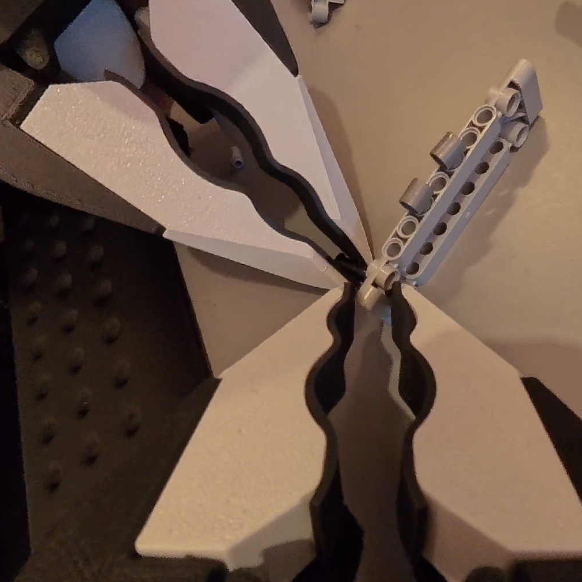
The image puts the beam near (459, 180) at a depth of 0.139 m.
Seen from the camera, point (543, 535) lies at a depth of 0.057 m.
In camera coordinates, the pin near (351, 263) has a depth of 0.166 m.
Measured from the camera, point (357, 26) is 0.218 m away.
Point (30, 367) is at a depth of 0.241 m.
